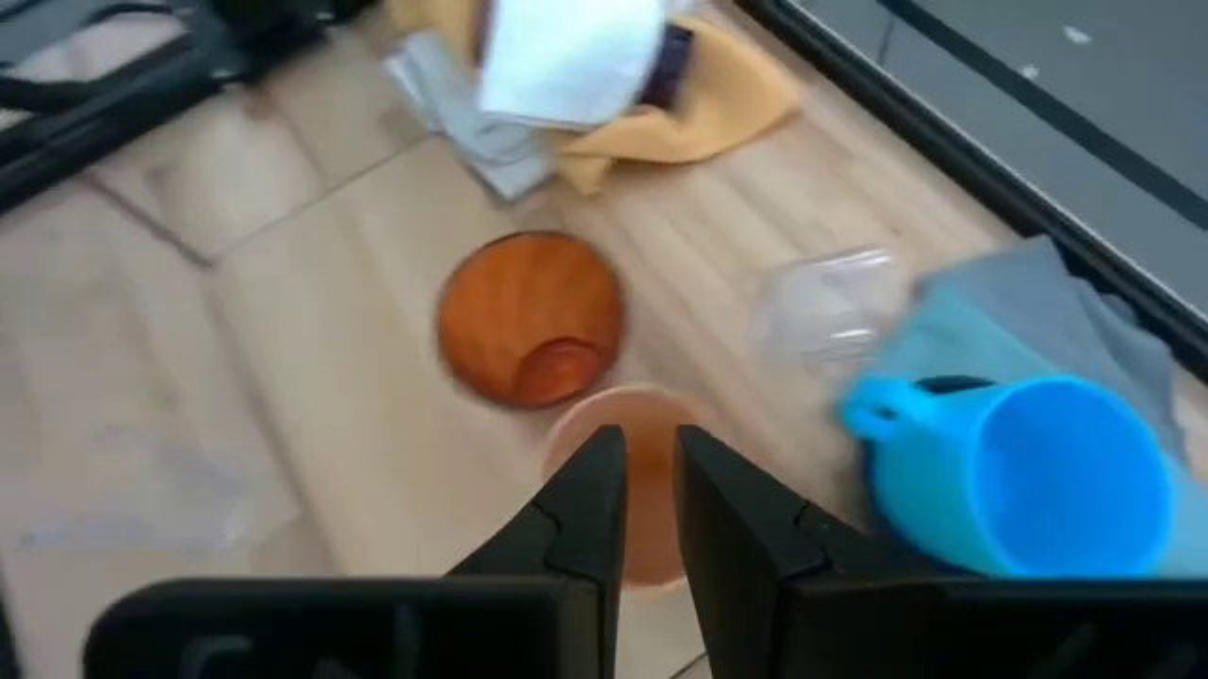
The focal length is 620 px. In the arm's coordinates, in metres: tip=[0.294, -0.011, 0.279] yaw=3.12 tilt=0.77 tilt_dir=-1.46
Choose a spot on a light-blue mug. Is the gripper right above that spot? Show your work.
Light-blue mug: pixel (1022, 481)
Going straight down, the gripper lands at: (676, 561)
Error right in the image ≈ 0.178 m
Error up in the image ≈ 0.032 m
Image right, in the arm's axes = (cos(yaw), sin(yaw)) = (cos(3.12), sin(3.12)) = (-1.000, 0.022)
Image up, in the arm's axes = (-sin(yaw), cos(yaw)) = (-0.022, -1.000)
Move = error right * image right + error up * image up = 0.178 * (-1.000, 0.022) + 0.032 * (-0.022, -1.000) = (-0.179, -0.028) m
Goal = tip + move = (0.294, -0.011) + (-0.179, -0.028) = (0.115, -0.039) m
Length of the move = sqrt((-0.179)^2 + (-0.028)^2) = 0.181 m
Lined up (within 0.02 m)? 0.181 >= 0.02, so no
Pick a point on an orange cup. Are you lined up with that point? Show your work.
Orange cup: pixel (638, 406)
Going straight down, the gripper lands at: (676, 561)
Error right in the image ≈ -0.011 m
Error up in the image ≈ 0.051 m
Image right, in the arm's axes = (cos(yaw), sin(yaw)) = (cos(3.12), sin(3.12)) = (-1.000, 0.022)
Image up, in the arm's axes = (-sin(yaw), cos(yaw)) = (-0.022, -1.000)
Move = error right * image right + error up * image up = -0.011 * (-1.000, 0.022) + 0.051 * (-0.022, -1.000) = (0.010, -0.051) m
Goal = tip + move = (0.294, -0.011) + (0.010, -0.051) = (0.304, -0.062) m
Length of the move = sqrt(0.010^2 + (-0.051)^2) = 0.052 m
Lined up (within 0.02 m)? 0.052 >= 0.02, so no
